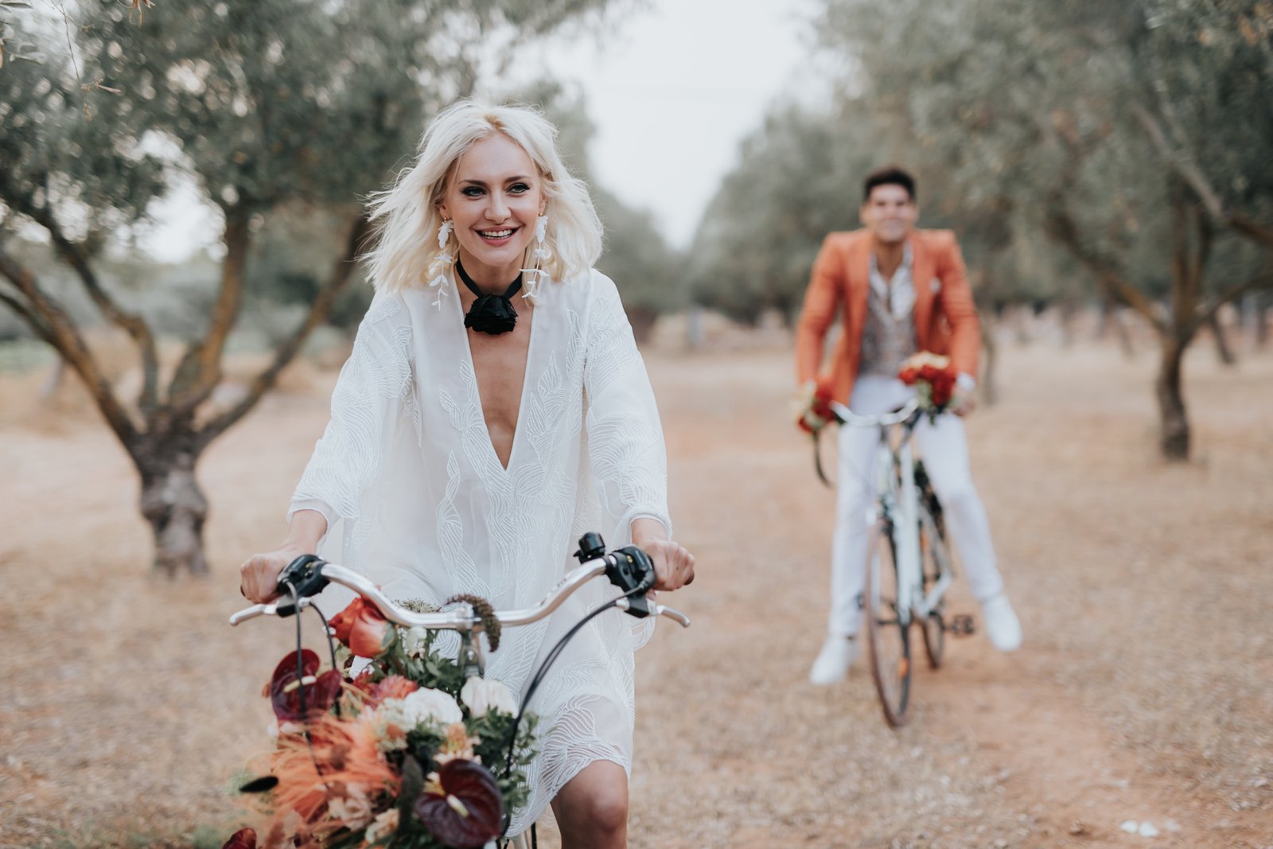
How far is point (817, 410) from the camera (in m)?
4.727
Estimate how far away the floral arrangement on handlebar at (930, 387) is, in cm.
462.1
